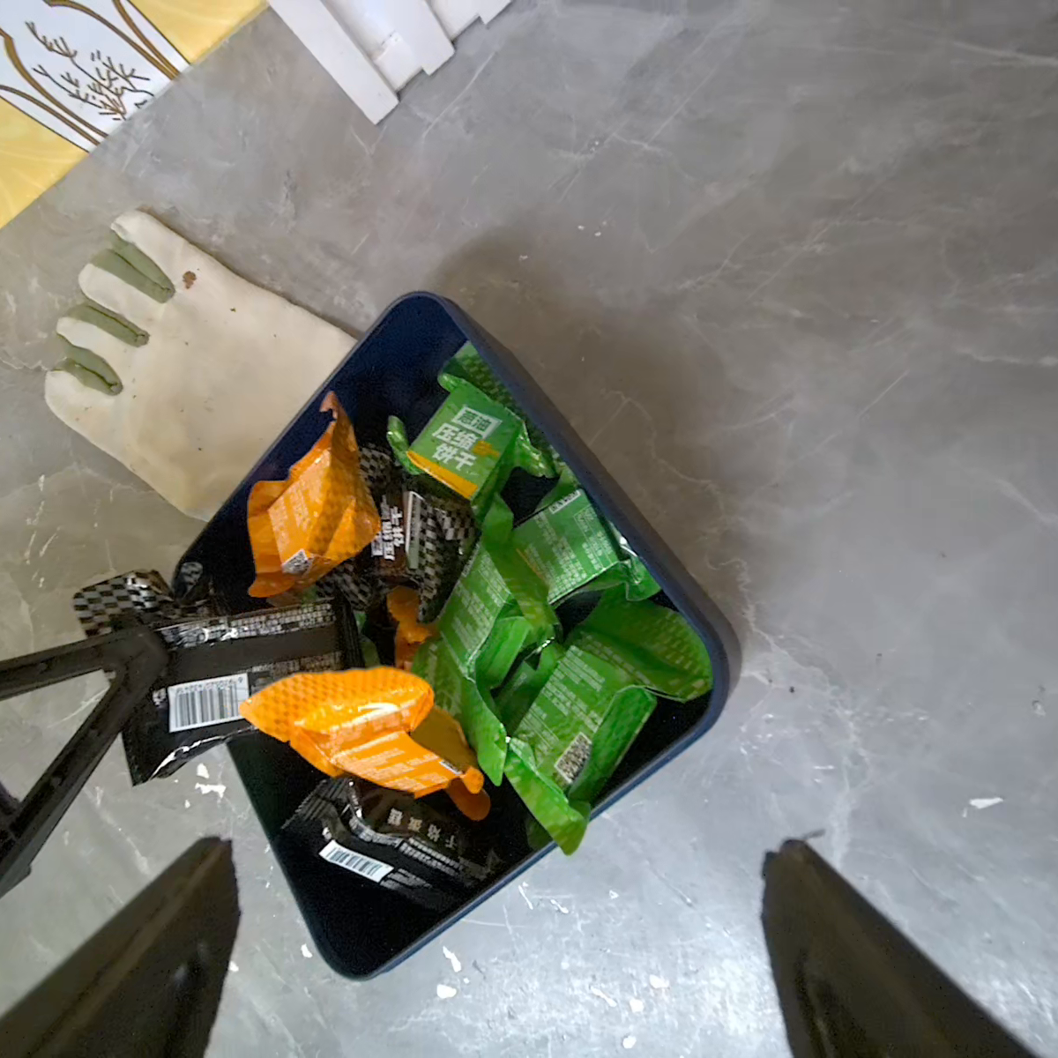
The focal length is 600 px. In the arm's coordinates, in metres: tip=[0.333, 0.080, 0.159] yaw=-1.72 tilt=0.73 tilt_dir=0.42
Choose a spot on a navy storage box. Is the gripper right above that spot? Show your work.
Navy storage box: at (368, 927)
Going straight down, the gripper lands at: (635, 742)
Gap right in the image ~ -0.106 m
Gap up in the image ~ -0.076 m
Image right, in the arm's axes = (cos(yaw), sin(yaw)) = (cos(-1.72), sin(-1.72)) = (-0.149, -0.989)
Image up, in the arm's axes = (-sin(yaw), cos(yaw)) = (0.989, -0.149)
Move = gap right * image right + gap up * image up = -0.106 * (-0.149, -0.989) + (-0.076) * (0.989, -0.149) = (-0.059, 0.116) m
Goal = tip + move = (0.333, 0.080) + (-0.059, 0.116) = (0.274, 0.196) m
Distance to move = sqrt((-0.059)**2 + 0.116**2) = 0.130 m
Lined up (within 0.02 m)? 0.130 >= 0.02, so no
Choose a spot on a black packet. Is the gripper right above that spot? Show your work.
Black packet: at (368, 828)
Going straight down, the gripper lands at: (635, 742)
Gap right in the image ~ -0.096 m
Gap up in the image ~ -0.035 m
Image right, in the arm's axes = (cos(yaw), sin(yaw)) = (cos(-1.72), sin(-1.72)) = (-0.149, -0.989)
Image up, in the arm's axes = (-sin(yaw), cos(yaw)) = (0.989, -0.149)
Move = gap right * image right + gap up * image up = -0.096 * (-0.149, -0.989) + (-0.035) * (0.989, -0.149) = (-0.020, 0.100) m
Goal = tip + move = (0.333, 0.080) + (-0.020, 0.100) = (0.313, 0.180) m
Distance to move = sqrt((-0.020)**2 + 0.100**2) = 0.102 m
Lined up (within 0.02 m)? 0.102 >= 0.02, so no
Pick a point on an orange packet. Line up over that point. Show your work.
Orange packet: at (315, 519)
Going straight down, the gripper lands at: (635, 742)
Gap right in the image ~ -0.123 m
Gap up in the image ~ 0.073 m
Image right, in the arm's axes = (cos(yaw), sin(yaw)) = (cos(-1.72), sin(-1.72)) = (-0.149, -0.989)
Image up, in the arm's axes = (-sin(yaw), cos(yaw)) = (0.989, -0.149)
Move = gap right * image right + gap up * image up = -0.123 * (-0.149, -0.989) + 0.073 * (0.989, -0.149) = (0.091, 0.111) m
Goal = tip + move = (0.333, 0.080) + (0.091, 0.111) = (0.424, 0.191) m
Distance to move = sqrt(0.091**2 + 0.111**2) = 0.144 m
Lined up before moving (within 0.02 m)? 0.144 >= 0.02, so no
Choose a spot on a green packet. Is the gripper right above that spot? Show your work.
Green packet: at (638, 655)
Going straight down, the gripper lands at: (635, 742)
Gap right in the image ~ -0.001 m
Gap up in the image ~ 0.025 m
Image right, in the arm's axes = (cos(yaw), sin(yaw)) = (cos(-1.72), sin(-1.72)) = (-0.149, -0.989)
Image up, in the arm's axes = (-sin(yaw), cos(yaw)) = (0.989, -0.149)
Move = gap right * image right + gap up * image up = -0.001 * (-0.149, -0.989) + 0.025 * (0.989, -0.149) = (0.025, -0.003) m
Goal = tip + move = (0.333, 0.080) + (0.025, -0.003) = (0.358, 0.077) m
Distance to move = sqrt(0.025**2 + (-0.003)**2) = 0.025 m
Lined up (within 0.02 m)? 0.025 >= 0.02, so no
